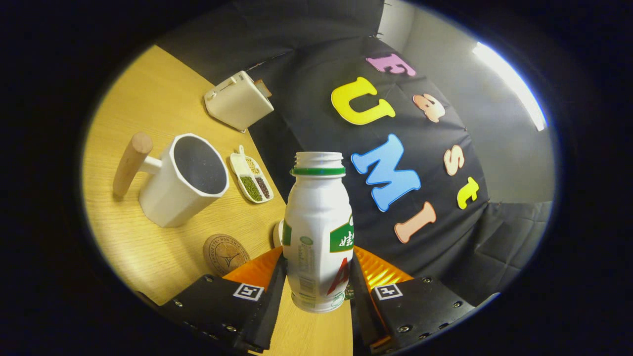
Q1. How far does the camera sit from the surface at (248, 208)?
A1. That's 30.8 centimetres.

Q2. Camera distance of the white cup @ (185, 181)?
A2. I'd estimate 7.3 centimetres.

Q3. So how far away from us is the round coaster @ (226, 254) in this picture?
A3. That's 16.4 centimetres.

Q4. Compute the norm of the vector from the white bottle @ (318, 232) to the white cup @ (185, 181).
A4. ~9.1 centimetres

